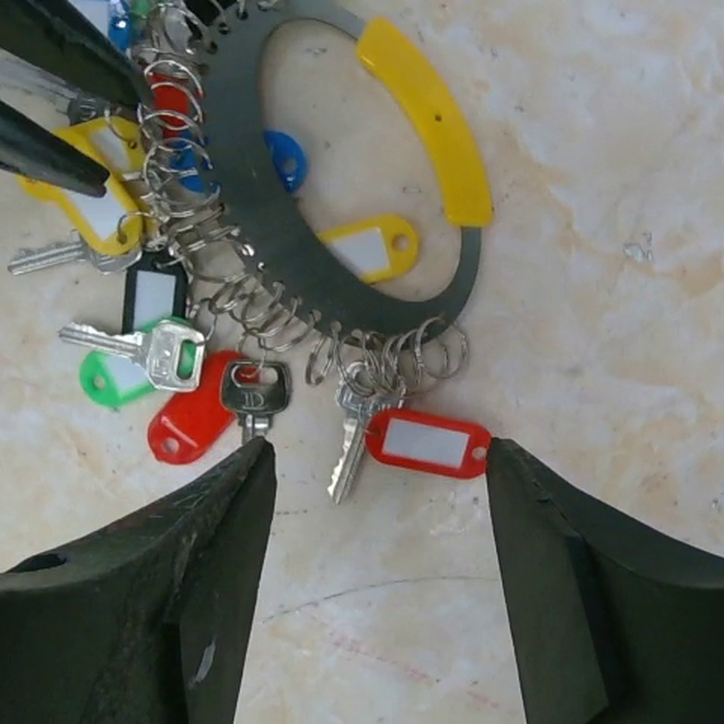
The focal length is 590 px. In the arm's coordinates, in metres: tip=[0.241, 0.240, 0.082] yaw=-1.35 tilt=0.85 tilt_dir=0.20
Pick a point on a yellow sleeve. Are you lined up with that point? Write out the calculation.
Yellow sleeve: pixel (427, 118)
Spot straight below the gripper: (381, 417)
Error right in the picture ≈ 0.015 m
Error up in the picture ≈ 0.108 m
Picture right, in the arm's axes = (cos(yaw), sin(yaw)) = (cos(-1.35), sin(-1.35)) = (0.219, -0.976)
Picture up, in the arm's axes = (-sin(yaw), cos(yaw)) = (0.976, 0.219)
Move = error right * picture right + error up * picture up = 0.015 * (0.219, -0.976) + 0.108 * (0.976, 0.219) = (0.109, 0.009) m
Target = tip + move = (0.241, 0.240) + (0.109, 0.009) = (0.350, 0.249) m
Distance to move = sqrt(0.109^2 + 0.009^2) = 0.109 m
Lined up (within 0.02 m)? 0.109 >= 0.02, so no
